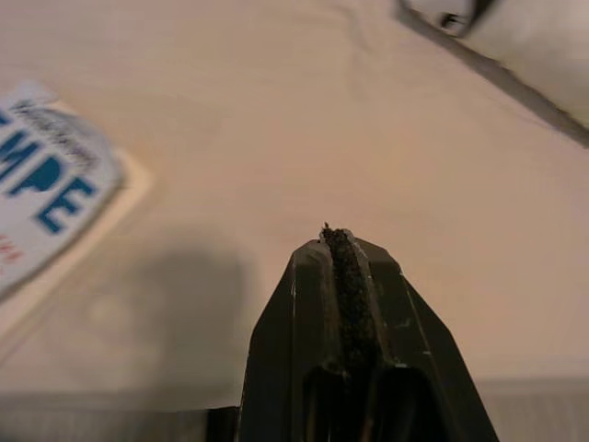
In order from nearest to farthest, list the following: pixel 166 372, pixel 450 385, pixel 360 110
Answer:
pixel 450 385, pixel 166 372, pixel 360 110

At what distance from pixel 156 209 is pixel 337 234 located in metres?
0.14

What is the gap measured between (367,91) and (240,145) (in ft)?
0.32

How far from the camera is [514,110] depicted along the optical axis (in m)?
0.27

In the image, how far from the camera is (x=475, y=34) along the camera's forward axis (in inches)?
9.09

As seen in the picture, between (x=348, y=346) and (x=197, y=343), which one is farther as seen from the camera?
(x=197, y=343)

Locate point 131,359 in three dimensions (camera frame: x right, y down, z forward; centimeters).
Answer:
(-8.6, 7.5, 19.2)

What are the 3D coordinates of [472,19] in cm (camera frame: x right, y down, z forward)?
(10.8, -12.0, 22.7)

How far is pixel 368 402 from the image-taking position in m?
0.06

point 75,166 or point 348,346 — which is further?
point 75,166

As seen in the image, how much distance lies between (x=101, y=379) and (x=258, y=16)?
240 millimetres

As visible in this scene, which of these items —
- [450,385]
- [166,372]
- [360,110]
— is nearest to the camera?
[450,385]

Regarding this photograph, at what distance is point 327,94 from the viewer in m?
0.25

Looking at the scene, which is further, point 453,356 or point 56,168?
point 56,168

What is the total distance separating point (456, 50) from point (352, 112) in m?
0.10

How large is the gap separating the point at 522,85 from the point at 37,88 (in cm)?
32.2

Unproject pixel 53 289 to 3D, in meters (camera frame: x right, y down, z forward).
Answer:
(-0.128, 0.039, 0.194)

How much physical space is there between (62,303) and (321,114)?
185 millimetres

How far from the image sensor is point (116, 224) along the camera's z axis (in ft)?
0.67

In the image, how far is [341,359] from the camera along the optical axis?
6.1cm

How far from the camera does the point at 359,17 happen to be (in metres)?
0.27

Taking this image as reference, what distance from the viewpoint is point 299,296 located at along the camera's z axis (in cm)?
7.2

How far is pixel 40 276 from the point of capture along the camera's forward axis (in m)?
0.19
